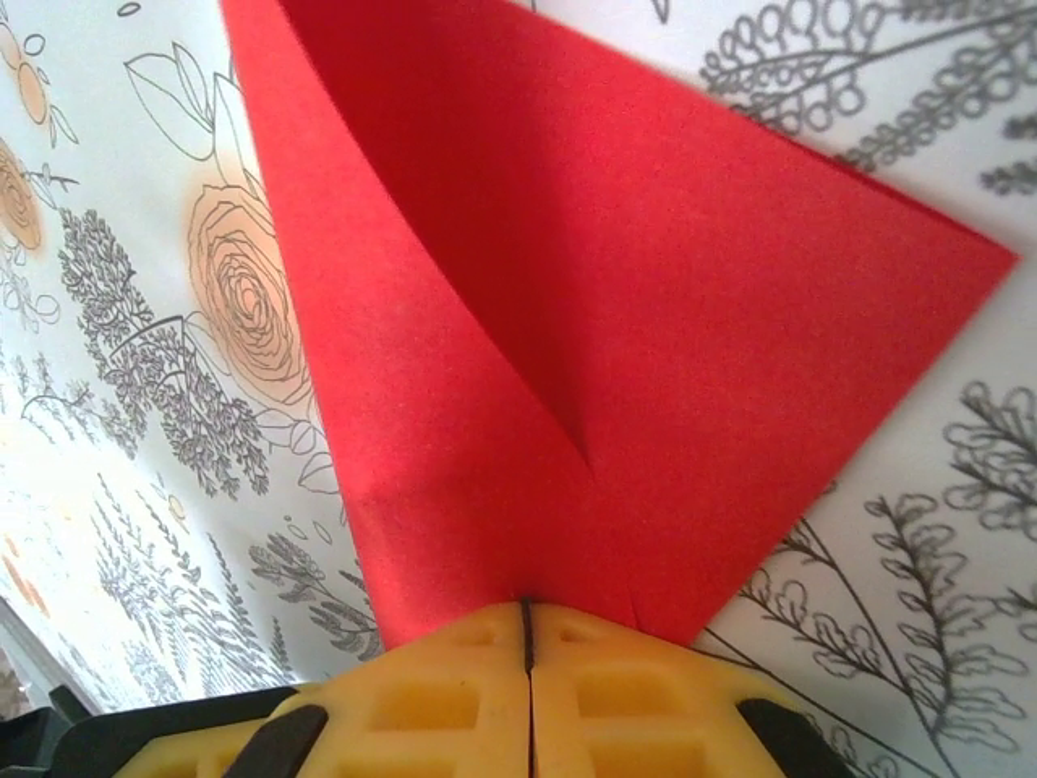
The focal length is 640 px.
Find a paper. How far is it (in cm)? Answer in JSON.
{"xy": [603, 315], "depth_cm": 6.4}
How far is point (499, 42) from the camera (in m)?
0.060
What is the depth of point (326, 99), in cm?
7.4
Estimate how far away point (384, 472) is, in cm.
9.3
